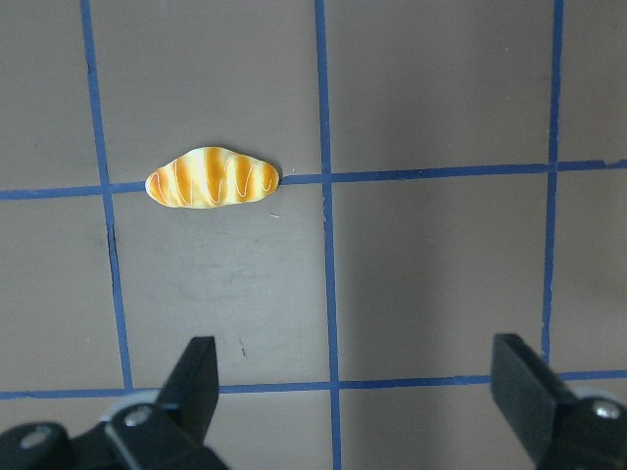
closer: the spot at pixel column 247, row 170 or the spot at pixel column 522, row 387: The spot at pixel column 522, row 387
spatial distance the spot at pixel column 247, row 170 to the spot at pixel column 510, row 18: 30.9 centimetres
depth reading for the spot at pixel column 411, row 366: 52.8 centimetres
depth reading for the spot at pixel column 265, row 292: 51.7 centimetres
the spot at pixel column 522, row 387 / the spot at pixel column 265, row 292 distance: 41.2 centimetres
